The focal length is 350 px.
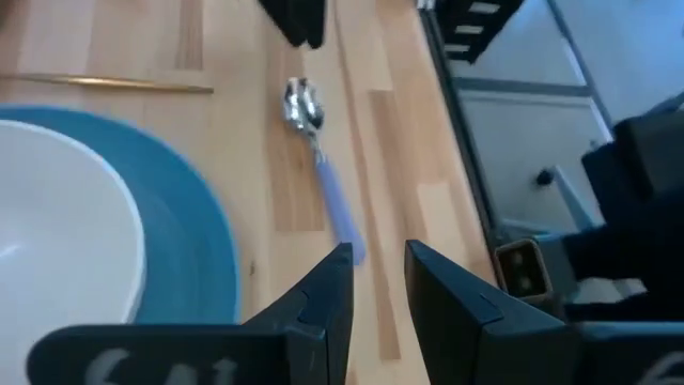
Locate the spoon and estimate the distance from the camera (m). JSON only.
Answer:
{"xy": [321, 171], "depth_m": 0.284}

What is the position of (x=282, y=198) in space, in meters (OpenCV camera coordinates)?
(-0.049, 0.001, 0.273)

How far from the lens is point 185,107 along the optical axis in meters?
0.283

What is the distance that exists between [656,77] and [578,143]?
35.86 inches

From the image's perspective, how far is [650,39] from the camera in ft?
7.163

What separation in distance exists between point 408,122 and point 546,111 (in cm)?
170.4

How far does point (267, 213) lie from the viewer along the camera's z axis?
0.266 meters

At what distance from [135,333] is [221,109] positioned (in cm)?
28.2

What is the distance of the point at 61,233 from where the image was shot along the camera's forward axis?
0.189 meters

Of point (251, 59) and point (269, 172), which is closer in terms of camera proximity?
point (269, 172)

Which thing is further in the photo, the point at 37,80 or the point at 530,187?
the point at 530,187

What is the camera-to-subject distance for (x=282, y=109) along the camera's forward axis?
0.305 meters

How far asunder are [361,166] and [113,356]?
0.272 m

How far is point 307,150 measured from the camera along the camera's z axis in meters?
0.295

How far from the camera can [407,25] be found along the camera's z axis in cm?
38.7

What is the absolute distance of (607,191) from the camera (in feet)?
3.095

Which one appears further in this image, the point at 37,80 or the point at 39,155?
the point at 37,80

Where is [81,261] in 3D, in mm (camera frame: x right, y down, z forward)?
(-144, 35, 187)
